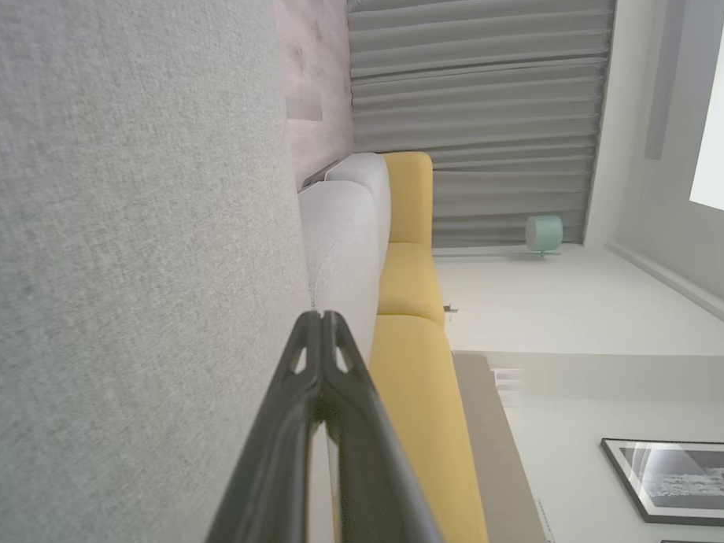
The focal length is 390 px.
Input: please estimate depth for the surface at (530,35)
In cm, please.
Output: 324.4 centimetres
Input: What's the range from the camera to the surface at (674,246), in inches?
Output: 116.4 inches
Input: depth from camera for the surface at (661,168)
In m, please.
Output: 3.131 metres
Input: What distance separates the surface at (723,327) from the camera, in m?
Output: 2.209 metres
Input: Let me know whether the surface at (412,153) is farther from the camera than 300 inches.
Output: no
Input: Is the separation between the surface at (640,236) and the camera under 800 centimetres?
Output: yes
